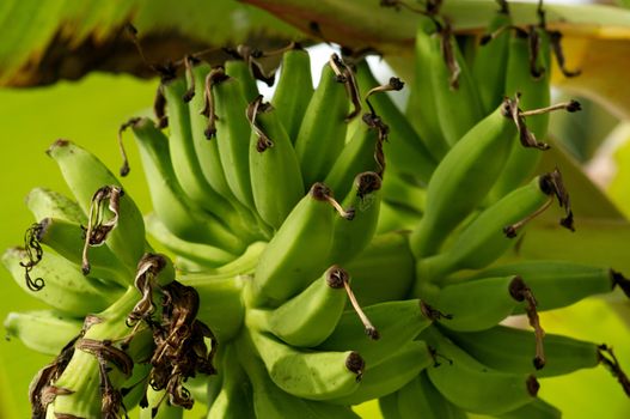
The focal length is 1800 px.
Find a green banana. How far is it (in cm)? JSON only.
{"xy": [528, 101], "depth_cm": 144.4}
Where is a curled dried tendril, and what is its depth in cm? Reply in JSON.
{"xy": [32, 256], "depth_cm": 135.2}
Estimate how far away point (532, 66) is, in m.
1.439
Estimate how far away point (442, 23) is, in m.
1.507
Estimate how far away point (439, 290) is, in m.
1.358
